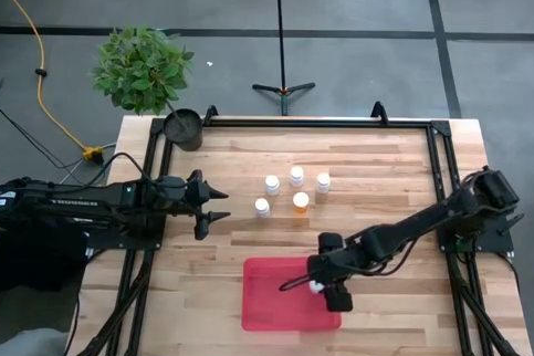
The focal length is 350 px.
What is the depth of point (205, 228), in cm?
85.7
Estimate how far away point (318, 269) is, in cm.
72.2
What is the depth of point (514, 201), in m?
0.663
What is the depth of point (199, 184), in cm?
84.4
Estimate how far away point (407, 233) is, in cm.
67.6
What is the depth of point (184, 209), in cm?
86.9
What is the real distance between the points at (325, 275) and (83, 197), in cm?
55.3
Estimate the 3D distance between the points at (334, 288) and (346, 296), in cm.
3.5
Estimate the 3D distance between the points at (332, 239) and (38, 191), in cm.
65.9
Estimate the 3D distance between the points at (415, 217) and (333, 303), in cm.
27.0
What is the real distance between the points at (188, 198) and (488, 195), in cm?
65.5
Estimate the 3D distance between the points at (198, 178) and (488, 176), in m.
0.633
